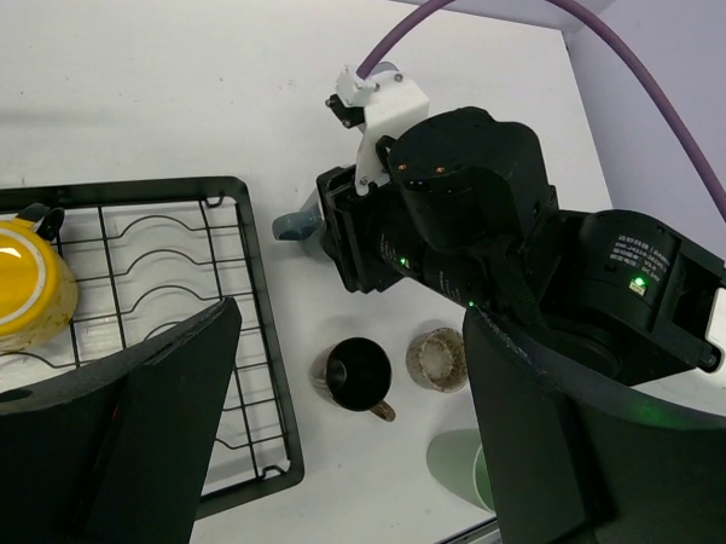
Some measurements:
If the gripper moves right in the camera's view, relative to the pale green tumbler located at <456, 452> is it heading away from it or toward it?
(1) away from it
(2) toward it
2
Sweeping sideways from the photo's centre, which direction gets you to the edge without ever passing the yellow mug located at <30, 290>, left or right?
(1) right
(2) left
1
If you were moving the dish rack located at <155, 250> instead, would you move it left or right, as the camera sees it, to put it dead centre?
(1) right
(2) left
1
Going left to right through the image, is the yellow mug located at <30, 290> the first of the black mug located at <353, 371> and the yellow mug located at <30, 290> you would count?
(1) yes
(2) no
1
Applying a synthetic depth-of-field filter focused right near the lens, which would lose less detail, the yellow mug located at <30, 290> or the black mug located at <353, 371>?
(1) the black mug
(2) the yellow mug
2
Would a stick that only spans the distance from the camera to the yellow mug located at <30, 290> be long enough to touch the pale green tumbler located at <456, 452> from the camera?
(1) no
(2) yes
1
